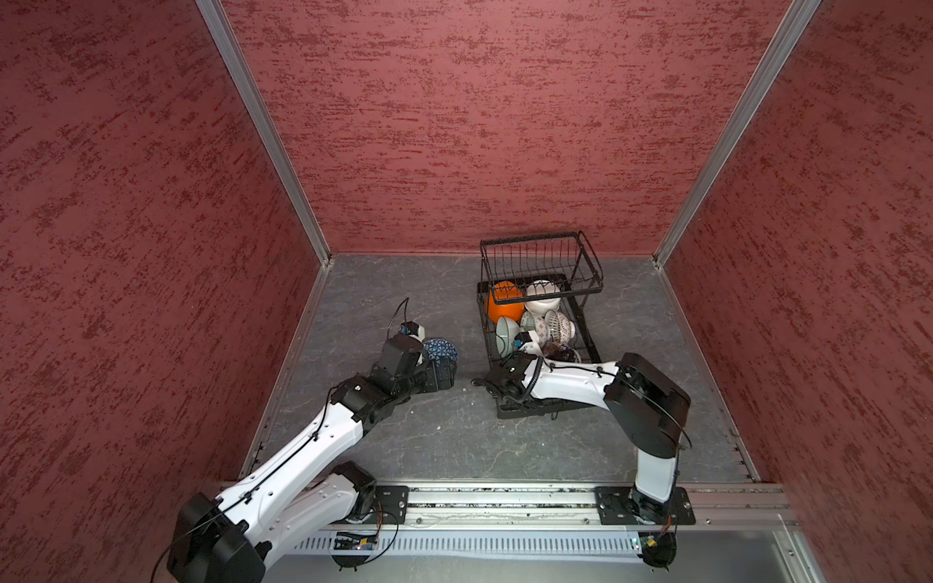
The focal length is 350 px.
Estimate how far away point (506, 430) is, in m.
0.860
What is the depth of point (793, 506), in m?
0.757
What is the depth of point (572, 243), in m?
0.947
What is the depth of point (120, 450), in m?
0.555
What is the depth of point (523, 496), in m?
0.769
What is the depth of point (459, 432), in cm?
85.5
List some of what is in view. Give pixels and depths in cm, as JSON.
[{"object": "orange square bowl", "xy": [515, 312], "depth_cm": 101.2}, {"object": "white lattice patterned bowl", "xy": [560, 330], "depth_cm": 92.2}, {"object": "black wire dish rack", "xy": [515, 271], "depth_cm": 92.7}, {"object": "perforated cable duct", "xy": [620, 542], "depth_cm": 71.8}, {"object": "aluminium base rail", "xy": [430, 505], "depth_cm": 76.4}]
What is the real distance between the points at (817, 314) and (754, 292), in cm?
16.8
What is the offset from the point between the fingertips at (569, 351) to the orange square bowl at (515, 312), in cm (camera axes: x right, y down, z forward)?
-11.4, -8.3, 15.9
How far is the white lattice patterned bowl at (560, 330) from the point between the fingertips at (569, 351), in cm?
8.1
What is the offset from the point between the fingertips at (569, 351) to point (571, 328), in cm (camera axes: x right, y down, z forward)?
2.9, -4.3, 9.7
